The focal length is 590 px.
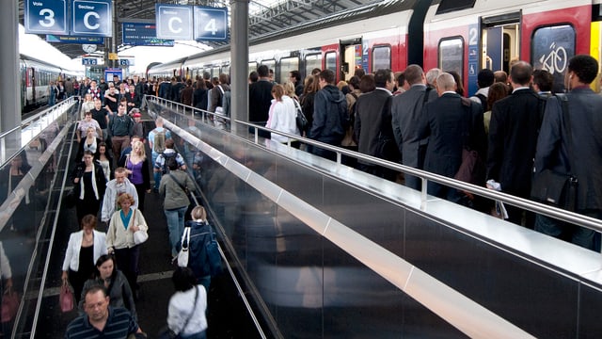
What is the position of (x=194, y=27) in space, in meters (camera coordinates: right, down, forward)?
(-3.75, -4.97, 20.80)

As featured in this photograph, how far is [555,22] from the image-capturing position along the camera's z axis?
7.85m

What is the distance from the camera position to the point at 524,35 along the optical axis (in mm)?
8336

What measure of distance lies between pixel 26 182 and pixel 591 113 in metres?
6.59

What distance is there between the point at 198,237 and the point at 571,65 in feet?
17.1

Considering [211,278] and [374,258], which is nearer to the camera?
[374,258]

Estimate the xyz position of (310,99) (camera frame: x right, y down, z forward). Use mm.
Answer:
(140, -994, 8398)

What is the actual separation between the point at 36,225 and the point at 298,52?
920 cm

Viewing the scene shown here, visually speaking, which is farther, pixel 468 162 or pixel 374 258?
pixel 468 162

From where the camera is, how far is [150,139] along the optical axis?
567 inches

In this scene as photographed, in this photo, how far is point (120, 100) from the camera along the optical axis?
51.9 feet

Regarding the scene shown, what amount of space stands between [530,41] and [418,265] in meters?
5.87

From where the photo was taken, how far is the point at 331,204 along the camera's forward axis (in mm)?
4922

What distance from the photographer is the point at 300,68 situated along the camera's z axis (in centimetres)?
1594

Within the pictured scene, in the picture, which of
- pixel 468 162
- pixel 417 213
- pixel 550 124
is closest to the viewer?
pixel 417 213

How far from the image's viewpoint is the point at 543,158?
416 centimetres

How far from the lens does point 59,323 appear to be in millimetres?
7965

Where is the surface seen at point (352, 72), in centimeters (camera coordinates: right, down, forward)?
(115, -219, 1333)

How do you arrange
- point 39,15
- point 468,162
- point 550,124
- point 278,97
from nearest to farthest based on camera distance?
point 550,124
point 468,162
point 278,97
point 39,15

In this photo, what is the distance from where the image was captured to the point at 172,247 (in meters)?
10.4

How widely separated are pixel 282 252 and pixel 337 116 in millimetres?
1998

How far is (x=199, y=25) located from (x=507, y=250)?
63.9ft
